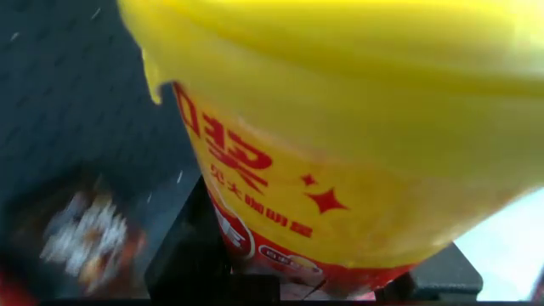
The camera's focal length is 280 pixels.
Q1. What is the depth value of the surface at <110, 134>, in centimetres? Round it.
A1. 34

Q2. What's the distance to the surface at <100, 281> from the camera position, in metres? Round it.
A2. 0.37

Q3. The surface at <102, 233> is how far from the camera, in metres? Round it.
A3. 0.34

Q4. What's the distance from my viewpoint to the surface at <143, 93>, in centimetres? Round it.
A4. 34

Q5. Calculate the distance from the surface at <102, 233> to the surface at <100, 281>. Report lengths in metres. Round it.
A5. 0.08

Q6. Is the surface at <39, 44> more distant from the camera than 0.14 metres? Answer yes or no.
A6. Yes

